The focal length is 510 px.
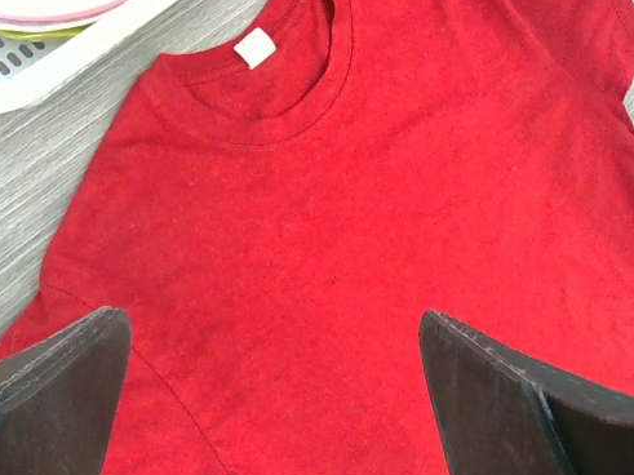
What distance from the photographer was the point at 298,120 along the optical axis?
38.8cm

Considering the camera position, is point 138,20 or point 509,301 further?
point 509,301

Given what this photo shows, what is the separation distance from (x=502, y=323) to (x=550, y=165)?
5.90 inches

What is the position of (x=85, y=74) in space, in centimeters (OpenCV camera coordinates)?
(-15.9, -11.2, 34.3)

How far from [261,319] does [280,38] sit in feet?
0.70

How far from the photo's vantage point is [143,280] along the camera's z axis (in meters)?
0.33

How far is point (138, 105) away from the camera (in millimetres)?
346

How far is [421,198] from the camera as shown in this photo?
414mm

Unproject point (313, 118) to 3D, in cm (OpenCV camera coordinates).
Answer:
(-0.4, -9.1, 39.2)

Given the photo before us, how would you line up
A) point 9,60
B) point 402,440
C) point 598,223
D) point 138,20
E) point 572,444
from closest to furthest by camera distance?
point 572,444 < point 138,20 < point 9,60 < point 402,440 < point 598,223

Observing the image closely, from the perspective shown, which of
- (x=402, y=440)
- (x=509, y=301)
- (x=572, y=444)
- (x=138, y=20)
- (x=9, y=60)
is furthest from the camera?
(x=509, y=301)

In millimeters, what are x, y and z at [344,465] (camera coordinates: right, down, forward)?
(19, 164, 359)

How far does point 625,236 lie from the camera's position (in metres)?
0.48

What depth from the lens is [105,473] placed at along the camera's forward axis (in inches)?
12.06

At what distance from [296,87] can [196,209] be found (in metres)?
0.12

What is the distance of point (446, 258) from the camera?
41.3 cm

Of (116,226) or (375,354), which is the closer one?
(116,226)

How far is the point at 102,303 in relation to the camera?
1.047 ft

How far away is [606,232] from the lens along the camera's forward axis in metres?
0.47

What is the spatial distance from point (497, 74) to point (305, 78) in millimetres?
179

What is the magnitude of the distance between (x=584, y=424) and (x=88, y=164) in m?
0.33

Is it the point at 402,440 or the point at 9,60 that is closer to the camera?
the point at 9,60

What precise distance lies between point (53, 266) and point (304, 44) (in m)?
0.25
